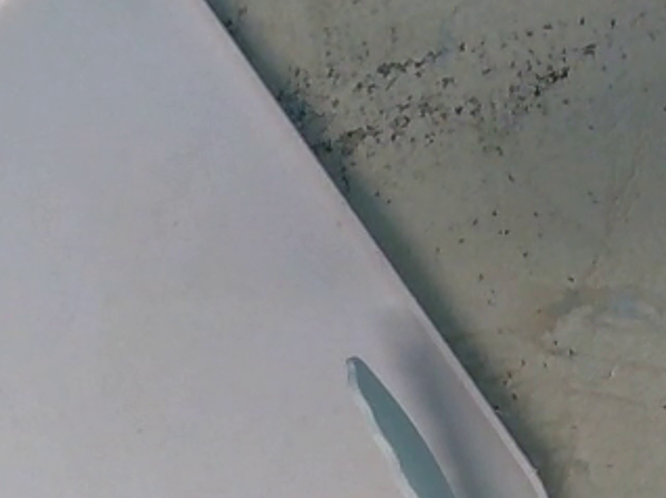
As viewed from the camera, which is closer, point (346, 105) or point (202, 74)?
point (346, 105)

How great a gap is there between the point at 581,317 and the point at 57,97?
262mm

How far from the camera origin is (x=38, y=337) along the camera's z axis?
1.159ft

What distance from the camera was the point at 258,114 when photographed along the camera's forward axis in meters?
0.355

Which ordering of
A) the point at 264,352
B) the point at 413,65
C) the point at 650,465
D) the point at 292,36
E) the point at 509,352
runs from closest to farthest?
the point at 650,465, the point at 509,352, the point at 264,352, the point at 413,65, the point at 292,36

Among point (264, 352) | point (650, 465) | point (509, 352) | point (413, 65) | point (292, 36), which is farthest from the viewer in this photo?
point (292, 36)

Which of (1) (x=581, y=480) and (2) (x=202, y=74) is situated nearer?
(1) (x=581, y=480)

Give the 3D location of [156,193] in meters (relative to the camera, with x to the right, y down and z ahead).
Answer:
(-0.076, -0.024, 0.359)

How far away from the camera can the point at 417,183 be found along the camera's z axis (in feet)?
1.058

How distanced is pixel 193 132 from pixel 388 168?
0.091 metres

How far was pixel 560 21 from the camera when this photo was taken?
0.326m

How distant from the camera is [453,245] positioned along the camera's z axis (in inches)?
12.15

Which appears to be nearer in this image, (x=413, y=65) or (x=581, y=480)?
(x=581, y=480)

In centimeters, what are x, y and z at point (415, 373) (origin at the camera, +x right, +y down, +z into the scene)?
(3.0, 4.5, 29.4)

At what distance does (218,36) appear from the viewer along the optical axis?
373 millimetres

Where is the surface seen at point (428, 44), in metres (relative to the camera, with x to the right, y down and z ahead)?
(0.040, -0.084, 0.342)

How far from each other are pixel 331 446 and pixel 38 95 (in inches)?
8.95

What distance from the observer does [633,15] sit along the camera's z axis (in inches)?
12.47

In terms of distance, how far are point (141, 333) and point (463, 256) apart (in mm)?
135

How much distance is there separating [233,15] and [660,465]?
0.263 m

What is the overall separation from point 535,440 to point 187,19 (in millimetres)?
245

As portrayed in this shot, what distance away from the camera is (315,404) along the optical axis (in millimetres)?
303

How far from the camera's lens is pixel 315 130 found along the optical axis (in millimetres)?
346
